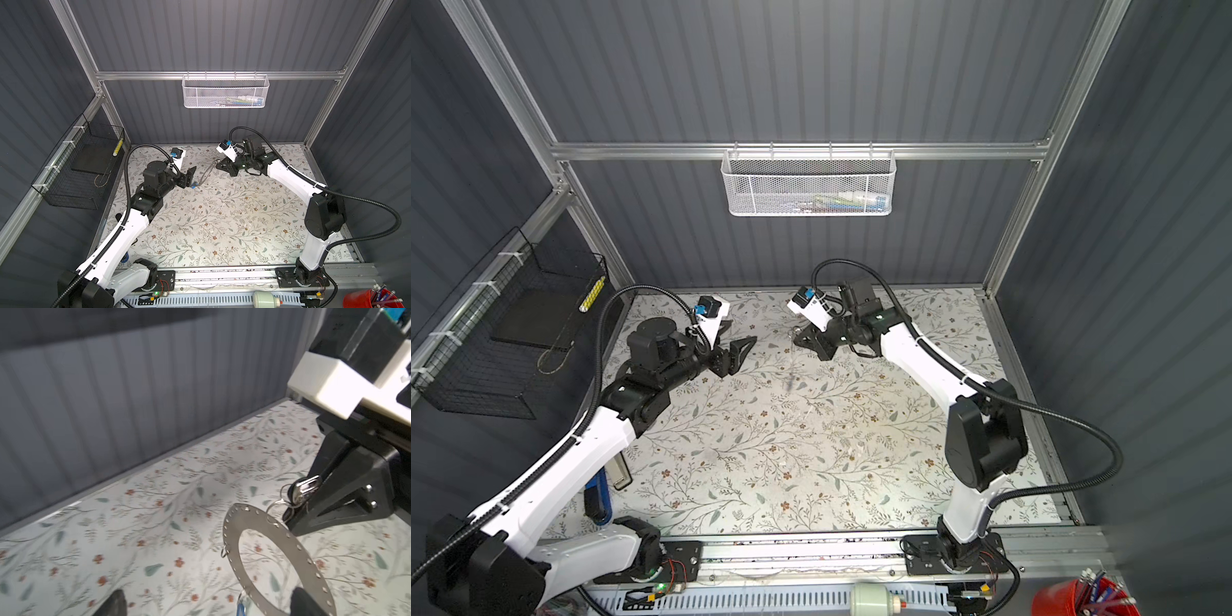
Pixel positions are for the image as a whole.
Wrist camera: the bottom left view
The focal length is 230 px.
### Give me the fingertip distance to the small blue plastic tag at [240, 613]. Report lengths in millimetres. Return JSON.
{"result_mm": 282}

### Does the small grey-silver metal keys at [305, 489] appear on the right-hand side relative to the gripper? Return JSON.
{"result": true}

### Given the gripper's current pointing direction, how far ahead of the fingertips is the small grey-silver metal keys at [305, 489] (millimetres)? Return JSON.
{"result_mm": 89}

